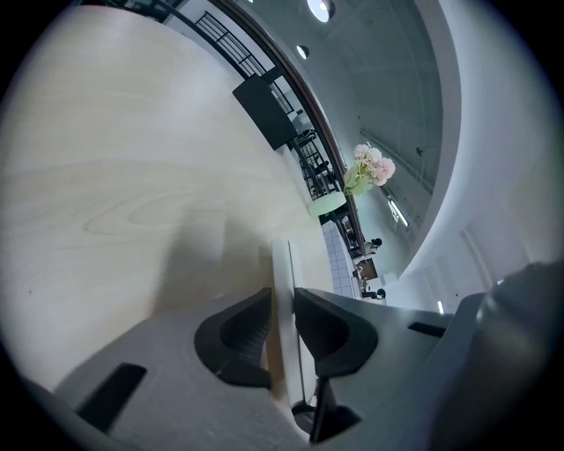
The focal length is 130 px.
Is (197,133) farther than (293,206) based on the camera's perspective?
No

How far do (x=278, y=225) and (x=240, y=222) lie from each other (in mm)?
85

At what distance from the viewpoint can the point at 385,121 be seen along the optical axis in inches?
109.93

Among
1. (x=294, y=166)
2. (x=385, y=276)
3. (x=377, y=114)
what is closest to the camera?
(x=294, y=166)

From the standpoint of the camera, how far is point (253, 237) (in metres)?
0.155

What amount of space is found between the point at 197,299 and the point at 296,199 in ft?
1.059

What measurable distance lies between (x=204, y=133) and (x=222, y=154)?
36 millimetres

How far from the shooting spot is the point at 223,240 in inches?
4.62

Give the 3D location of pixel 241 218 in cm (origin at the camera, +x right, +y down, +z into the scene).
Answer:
(-4.7, -0.6, 14.9)

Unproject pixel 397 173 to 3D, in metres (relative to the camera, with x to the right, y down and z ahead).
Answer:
(3.969, -1.720, 3.595)

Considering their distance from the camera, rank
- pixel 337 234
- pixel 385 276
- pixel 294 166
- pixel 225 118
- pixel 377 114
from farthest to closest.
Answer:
pixel 385 276, pixel 377 114, pixel 337 234, pixel 294 166, pixel 225 118

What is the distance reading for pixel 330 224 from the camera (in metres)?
1.134

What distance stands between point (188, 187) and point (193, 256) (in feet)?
0.199

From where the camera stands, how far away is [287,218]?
264mm

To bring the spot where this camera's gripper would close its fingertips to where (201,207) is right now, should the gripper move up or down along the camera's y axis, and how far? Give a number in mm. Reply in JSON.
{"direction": "up", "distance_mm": 67}

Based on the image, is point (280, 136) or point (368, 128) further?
point (368, 128)

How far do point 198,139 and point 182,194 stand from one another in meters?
0.080

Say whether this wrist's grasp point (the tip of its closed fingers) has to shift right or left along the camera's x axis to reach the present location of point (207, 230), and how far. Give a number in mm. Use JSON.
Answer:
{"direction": "left", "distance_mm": 72}

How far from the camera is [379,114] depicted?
2877 mm

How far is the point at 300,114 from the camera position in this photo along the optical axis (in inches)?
175.07

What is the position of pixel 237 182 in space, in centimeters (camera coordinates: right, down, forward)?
(-5.7, -5.2, 16.4)

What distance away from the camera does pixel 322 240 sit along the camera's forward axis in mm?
462

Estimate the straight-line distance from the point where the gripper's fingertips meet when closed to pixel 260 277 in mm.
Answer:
46

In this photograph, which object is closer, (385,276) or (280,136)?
(280,136)

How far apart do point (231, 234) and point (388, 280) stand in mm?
5612

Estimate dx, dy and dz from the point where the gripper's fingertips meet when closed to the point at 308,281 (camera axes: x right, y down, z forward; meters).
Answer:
(0.046, 0.064, 0.140)

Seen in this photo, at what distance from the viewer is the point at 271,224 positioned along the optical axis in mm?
204
